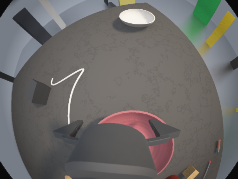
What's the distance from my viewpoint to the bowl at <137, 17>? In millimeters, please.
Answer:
240 millimeters
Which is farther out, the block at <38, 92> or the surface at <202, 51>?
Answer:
the surface at <202, 51>
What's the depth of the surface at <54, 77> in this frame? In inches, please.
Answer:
9.0 inches
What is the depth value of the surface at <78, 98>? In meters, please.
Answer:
0.198 meters
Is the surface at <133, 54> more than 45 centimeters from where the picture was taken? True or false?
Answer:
false
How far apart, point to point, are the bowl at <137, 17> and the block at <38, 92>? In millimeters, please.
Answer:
415 millimeters
